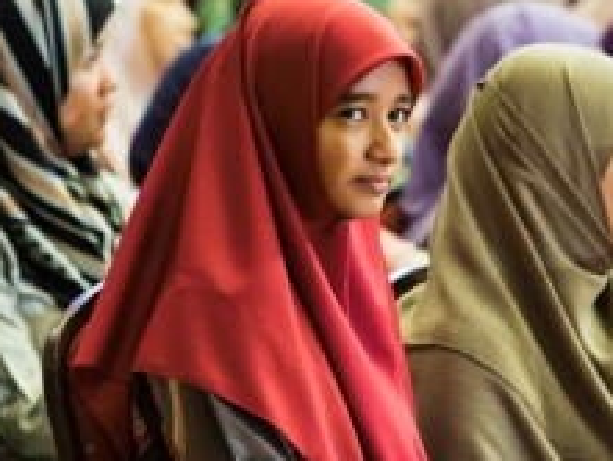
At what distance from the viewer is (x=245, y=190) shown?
6294 millimetres

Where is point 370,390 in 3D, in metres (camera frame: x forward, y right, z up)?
(6.40, 0.07, -0.18)

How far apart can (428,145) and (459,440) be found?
3.95 m

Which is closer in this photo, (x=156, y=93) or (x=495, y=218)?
(x=495, y=218)

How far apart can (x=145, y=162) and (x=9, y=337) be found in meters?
2.02

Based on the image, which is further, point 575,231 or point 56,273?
point 56,273

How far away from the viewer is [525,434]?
22.7 ft

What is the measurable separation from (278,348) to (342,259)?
1.21 feet

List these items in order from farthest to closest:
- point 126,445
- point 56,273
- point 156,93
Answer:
point 156,93, point 56,273, point 126,445

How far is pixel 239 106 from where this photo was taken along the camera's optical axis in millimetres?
6373

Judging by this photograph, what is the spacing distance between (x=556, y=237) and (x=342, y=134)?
77 centimetres

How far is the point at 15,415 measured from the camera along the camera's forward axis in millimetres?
8115

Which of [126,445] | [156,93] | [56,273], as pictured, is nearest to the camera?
[126,445]

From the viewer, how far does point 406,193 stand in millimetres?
10916

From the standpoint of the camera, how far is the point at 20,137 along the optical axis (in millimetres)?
8674

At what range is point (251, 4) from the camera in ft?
21.6

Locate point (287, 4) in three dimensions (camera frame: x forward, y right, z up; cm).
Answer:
(652, -2, 25)

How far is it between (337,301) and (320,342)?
0.12 metres

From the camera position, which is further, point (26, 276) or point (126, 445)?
point (26, 276)

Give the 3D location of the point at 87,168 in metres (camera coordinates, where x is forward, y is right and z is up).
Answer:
(9.01, -0.34, 0.10)

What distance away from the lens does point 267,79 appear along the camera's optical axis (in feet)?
21.1

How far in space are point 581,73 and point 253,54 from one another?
0.87 meters

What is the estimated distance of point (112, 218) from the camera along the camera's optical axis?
890 cm
